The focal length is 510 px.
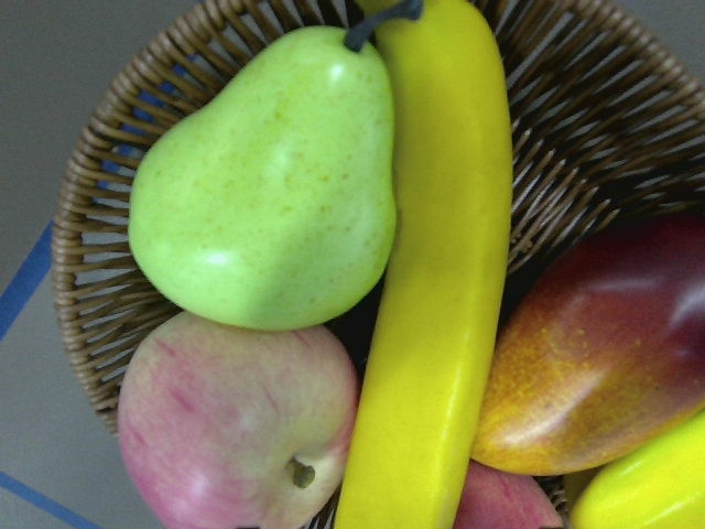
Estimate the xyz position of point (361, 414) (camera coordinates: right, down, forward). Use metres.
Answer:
(0.003, 0.048, 0.161)

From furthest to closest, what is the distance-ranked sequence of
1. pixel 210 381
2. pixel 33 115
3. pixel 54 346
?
pixel 54 346, pixel 33 115, pixel 210 381

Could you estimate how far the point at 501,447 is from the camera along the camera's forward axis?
0.167 metres

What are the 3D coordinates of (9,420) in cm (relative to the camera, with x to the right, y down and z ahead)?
(-17.0, 7.8, 25.0)

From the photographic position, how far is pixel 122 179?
0.555ft

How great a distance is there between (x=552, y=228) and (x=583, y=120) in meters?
0.044

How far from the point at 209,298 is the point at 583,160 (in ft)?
0.447

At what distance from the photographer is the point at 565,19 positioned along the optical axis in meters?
0.146

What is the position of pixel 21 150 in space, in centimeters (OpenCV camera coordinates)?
(-12.8, -4.3, 19.5)

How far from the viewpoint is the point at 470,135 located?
0.434 feet

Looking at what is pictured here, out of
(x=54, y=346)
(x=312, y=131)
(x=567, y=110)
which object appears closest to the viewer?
(x=312, y=131)

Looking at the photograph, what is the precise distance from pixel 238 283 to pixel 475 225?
0.216 feet

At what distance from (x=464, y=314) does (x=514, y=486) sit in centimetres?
7.6

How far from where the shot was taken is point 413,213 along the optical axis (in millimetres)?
141

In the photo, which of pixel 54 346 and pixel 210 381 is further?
pixel 54 346

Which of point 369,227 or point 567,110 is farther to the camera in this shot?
point 567,110

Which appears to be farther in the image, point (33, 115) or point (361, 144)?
point (33, 115)

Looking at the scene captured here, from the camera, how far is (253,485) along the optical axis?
0.150 m

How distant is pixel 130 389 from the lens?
0.156 metres

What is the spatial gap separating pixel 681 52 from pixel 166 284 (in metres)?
0.184

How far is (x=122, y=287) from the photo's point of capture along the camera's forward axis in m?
0.211

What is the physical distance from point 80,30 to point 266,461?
0.159m

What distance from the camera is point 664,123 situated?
15.4 cm
